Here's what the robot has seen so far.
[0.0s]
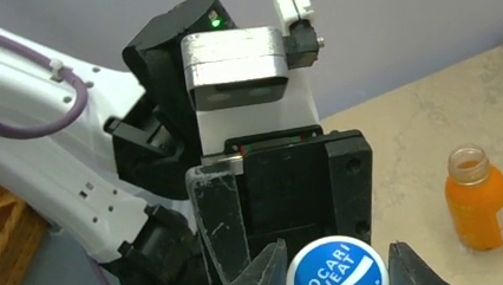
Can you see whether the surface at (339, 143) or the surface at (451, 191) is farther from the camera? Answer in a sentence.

Of the surface at (339, 143) and the surface at (451, 191), the more remote from the camera is the surface at (451, 191).

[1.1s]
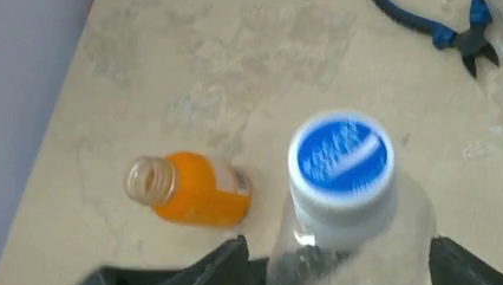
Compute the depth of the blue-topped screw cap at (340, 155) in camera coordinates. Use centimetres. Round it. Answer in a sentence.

In this image, the depth of the blue-topped screw cap at (340, 155) is roughly 13 cm.

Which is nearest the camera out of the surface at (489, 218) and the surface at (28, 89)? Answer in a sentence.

Between the surface at (489, 218) and the surface at (28, 89), the lens is nearest to the surface at (489, 218).

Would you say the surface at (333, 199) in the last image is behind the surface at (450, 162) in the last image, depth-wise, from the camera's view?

No.

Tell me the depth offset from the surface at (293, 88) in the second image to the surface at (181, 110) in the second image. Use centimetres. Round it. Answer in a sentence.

The extra depth of the surface at (181, 110) in the second image over the surface at (293, 88) in the second image is 8 cm.

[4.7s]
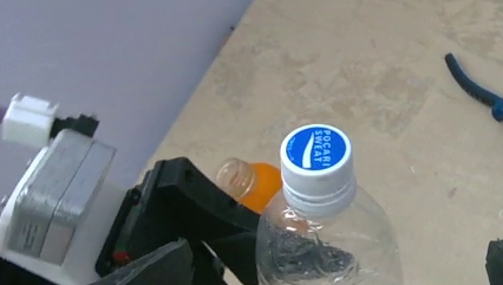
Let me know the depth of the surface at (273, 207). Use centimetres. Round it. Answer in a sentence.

The distance between the lens and the surface at (273, 207) is 25 cm.

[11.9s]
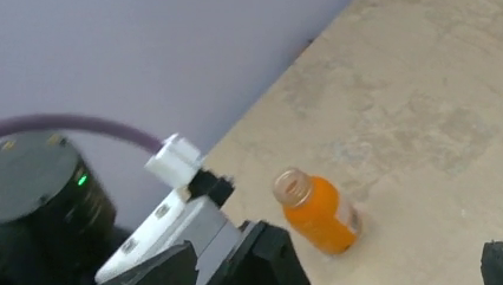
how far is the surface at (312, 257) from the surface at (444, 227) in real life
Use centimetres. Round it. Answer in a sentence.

Between the surface at (444, 227) and the surface at (312, 257), the distance is 16 cm.

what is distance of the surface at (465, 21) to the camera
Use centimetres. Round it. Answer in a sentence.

The picture puts the surface at (465, 21) at a depth of 67 cm.

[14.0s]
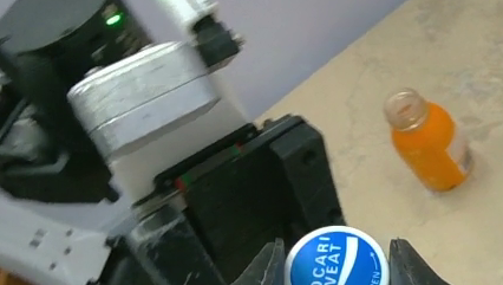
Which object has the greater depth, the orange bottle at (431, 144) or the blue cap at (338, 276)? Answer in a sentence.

Depth comparison of the orange bottle at (431, 144) and the blue cap at (338, 276): the farther is the orange bottle.

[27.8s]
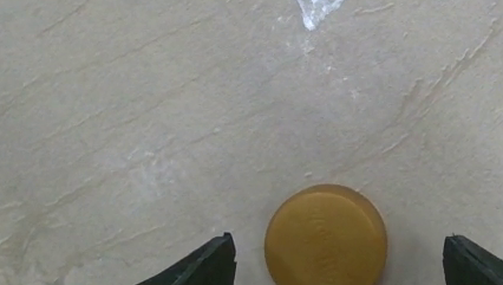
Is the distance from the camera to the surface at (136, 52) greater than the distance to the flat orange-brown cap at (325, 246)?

Yes.

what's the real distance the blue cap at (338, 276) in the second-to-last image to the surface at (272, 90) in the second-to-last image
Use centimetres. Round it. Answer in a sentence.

The distance separating the blue cap at (338, 276) in the second-to-last image and the surface at (272, 90) in the second-to-last image is roughly 71 cm.

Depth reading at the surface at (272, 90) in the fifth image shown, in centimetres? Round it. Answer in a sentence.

The surface at (272, 90) in the fifth image shown is at a depth of 82 cm.

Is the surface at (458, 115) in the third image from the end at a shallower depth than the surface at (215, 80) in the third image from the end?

Yes.

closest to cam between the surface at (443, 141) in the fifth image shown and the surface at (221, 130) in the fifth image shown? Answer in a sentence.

Of the surface at (443, 141) in the fifth image shown and the surface at (221, 130) in the fifth image shown, the shallower in depth is the surface at (221, 130) in the fifth image shown.

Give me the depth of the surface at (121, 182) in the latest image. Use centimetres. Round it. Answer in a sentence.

The distance from the camera to the surface at (121, 182) in the latest image is 20 cm.

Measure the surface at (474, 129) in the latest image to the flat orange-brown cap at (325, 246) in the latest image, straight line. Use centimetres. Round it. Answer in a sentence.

The distance separating the surface at (474, 129) in the latest image and the flat orange-brown cap at (325, 246) in the latest image is roughly 6 cm.

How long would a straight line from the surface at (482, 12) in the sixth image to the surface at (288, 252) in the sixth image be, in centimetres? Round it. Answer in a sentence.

The surface at (288, 252) in the sixth image lies at a distance from the surface at (482, 12) in the sixth image of about 10 cm.

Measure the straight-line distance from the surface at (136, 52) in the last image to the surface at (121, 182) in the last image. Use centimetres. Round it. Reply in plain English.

Straight-line distance, the surface at (136, 52) in the last image to the surface at (121, 182) in the last image: 5 cm.

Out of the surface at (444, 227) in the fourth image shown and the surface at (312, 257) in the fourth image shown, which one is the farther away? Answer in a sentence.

Checking the surface at (444, 227) in the fourth image shown against the surface at (312, 257) in the fourth image shown, the farther from the camera turns out to be the surface at (312, 257) in the fourth image shown.

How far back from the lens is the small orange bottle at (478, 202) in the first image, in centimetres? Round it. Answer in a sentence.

The camera depth at the small orange bottle at (478, 202) in the first image is 47 cm.

